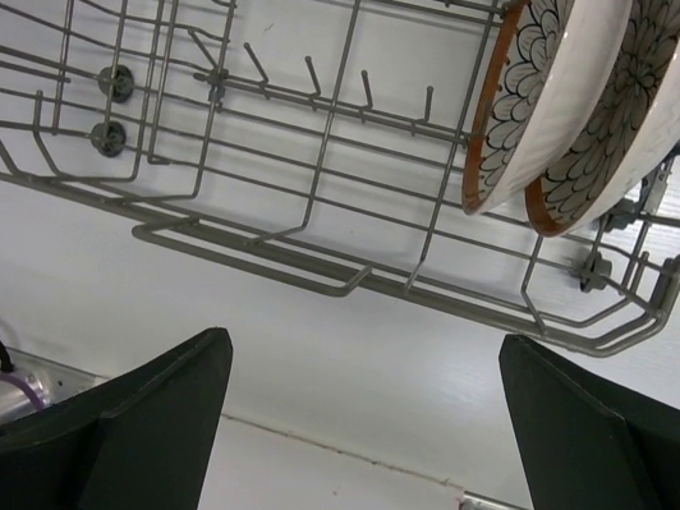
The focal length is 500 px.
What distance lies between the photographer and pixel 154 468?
0.098 metres

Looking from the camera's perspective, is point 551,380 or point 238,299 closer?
point 551,380

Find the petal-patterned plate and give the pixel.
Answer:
(529, 79)

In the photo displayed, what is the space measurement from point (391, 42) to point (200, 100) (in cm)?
18.4

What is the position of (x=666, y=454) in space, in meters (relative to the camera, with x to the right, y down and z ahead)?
(0.044, 0.027, 0.064)

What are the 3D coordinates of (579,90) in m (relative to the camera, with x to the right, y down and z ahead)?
(0.111, -0.077, 0.228)

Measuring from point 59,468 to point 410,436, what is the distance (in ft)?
1.474

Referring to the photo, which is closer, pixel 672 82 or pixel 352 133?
pixel 672 82

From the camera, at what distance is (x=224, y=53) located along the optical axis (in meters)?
0.462

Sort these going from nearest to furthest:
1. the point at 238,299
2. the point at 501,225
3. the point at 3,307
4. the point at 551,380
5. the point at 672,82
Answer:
the point at 551,380 → the point at 672,82 → the point at 501,225 → the point at 238,299 → the point at 3,307

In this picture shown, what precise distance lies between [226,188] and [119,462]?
0.427 metres

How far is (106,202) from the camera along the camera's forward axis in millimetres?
369

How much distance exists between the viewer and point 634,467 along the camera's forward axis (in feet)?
0.233

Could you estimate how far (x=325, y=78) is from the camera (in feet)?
1.476

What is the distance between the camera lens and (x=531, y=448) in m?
0.118

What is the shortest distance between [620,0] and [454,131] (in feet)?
0.656

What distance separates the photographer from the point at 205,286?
515 millimetres

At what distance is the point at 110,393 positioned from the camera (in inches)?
3.79
